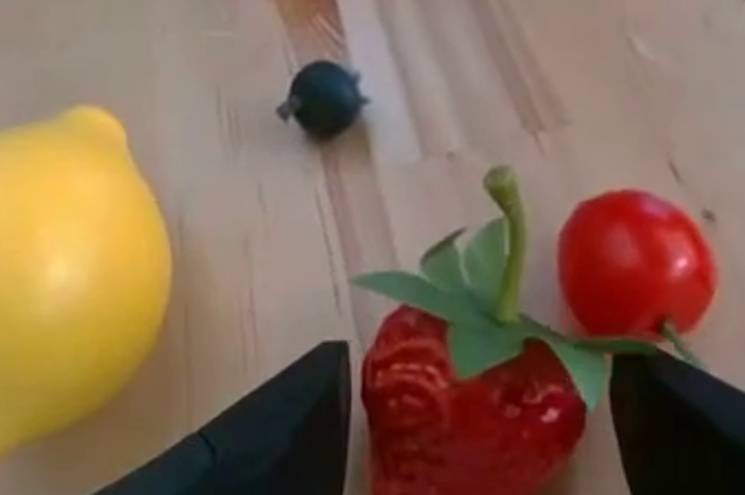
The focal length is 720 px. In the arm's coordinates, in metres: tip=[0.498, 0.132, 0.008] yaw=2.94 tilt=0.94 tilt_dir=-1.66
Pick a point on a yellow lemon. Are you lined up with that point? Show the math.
Yellow lemon: at (7, 281)
Where the gripper would land if it went straight down: (493, 370)
Offset right in the picture ~ -0.066 m
Offset up in the picture ~ 0.006 m
Picture right, in the arm's axes = (cos(yaw), sin(yaw)) = (cos(2.94), sin(2.94)) = (-0.980, 0.200)
Picture up, in the arm's axes = (-sin(yaw), cos(yaw)) = (-0.200, -0.980)
Move = offset right * picture right + offset up * picture up = -0.066 * (-0.980, 0.200) + 0.006 * (-0.200, -0.980) = (0.063, -0.019) m
Target = tip + move = (0.498, 0.132) + (0.063, -0.019) = (0.561, 0.113) m
Length of the move = sqrt(0.063**2 + (-0.019)**2) = 0.066 m
Lined up (within 0.02 m)? 0.066 >= 0.02, so no
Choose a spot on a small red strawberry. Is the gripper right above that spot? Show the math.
Small red strawberry: at (465, 427)
Where the gripper would land if it went straight down: (493, 370)
Offset right in the picture ~ -0.004 m
Offset up in the picture ~ -0.011 m
Picture right, in the arm's axes = (cos(yaw), sin(yaw)) = (cos(2.94), sin(2.94)) = (-0.980, 0.200)
Picture up, in the arm's axes = (-sin(yaw), cos(yaw)) = (-0.200, -0.980)
Move = offset right * picture right + offset up * picture up = -0.004 * (-0.980, 0.200) + (-0.011) * (-0.200, -0.980) = (0.006, 0.010) m
Target = tip + move = (0.498, 0.132) + (0.006, 0.010) = (0.504, 0.142) m
Length of the move = sqrt(0.006**2 + 0.010**2) = 0.012 m
Lined up (within 0.02 m)? 0.012 < 0.02, so yes
